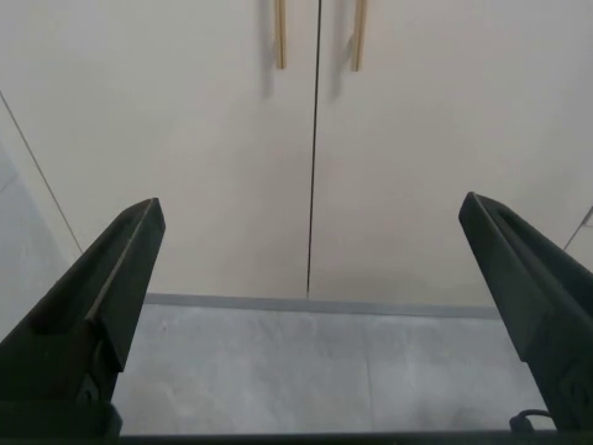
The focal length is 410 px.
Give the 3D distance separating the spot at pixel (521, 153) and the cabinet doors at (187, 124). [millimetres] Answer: Around 431mm
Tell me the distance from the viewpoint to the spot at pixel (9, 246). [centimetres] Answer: Around 56.5cm
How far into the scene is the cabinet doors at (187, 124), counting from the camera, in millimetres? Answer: Around 516mm
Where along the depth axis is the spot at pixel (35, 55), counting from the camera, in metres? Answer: Around 0.462m
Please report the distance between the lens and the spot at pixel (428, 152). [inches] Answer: Around 20.9in
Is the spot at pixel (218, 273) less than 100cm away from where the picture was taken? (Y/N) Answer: Y
